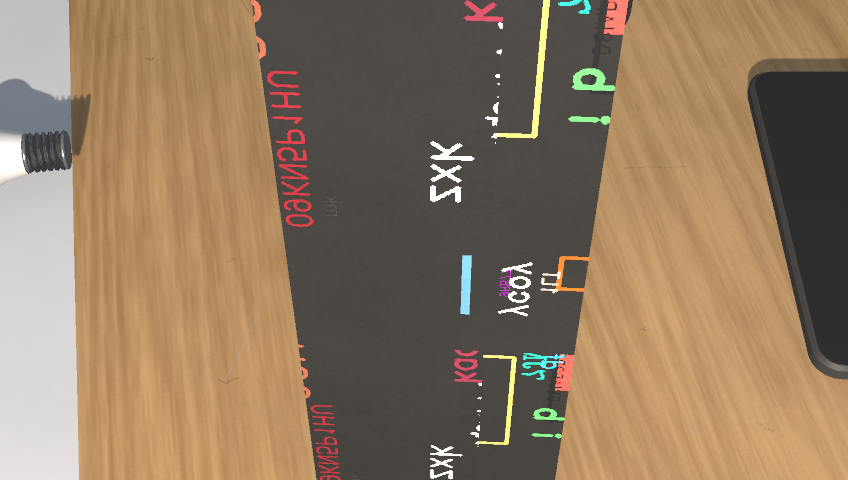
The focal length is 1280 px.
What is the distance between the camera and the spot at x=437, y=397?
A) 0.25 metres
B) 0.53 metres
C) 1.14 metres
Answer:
A) 0.25 metres
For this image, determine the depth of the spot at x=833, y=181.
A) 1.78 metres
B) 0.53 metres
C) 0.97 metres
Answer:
B) 0.53 metres
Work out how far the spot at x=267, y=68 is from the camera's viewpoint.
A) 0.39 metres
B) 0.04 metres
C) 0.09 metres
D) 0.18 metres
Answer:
D) 0.18 metres
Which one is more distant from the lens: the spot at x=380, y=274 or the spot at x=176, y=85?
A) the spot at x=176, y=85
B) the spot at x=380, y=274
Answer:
A) the spot at x=176, y=85
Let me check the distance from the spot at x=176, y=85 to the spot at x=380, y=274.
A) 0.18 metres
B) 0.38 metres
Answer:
B) 0.38 metres
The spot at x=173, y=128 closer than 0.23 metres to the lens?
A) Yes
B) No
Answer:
B) No
